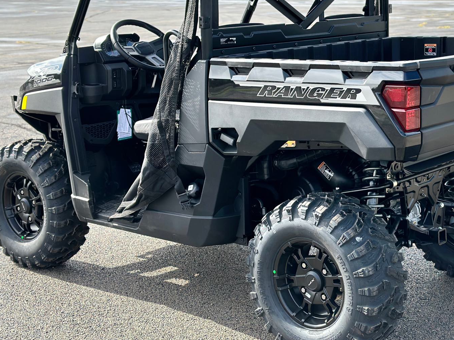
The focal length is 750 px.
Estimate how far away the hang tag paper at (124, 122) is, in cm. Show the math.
Opposite edges: (123, 107), (123, 139)
Physical size ≈ 19.5 cm
Apparent size = 139 - 107 = 32 px
Depth = focal length * physical size / apparent size = 750 * 19.5 / 32 = 457.0 cm
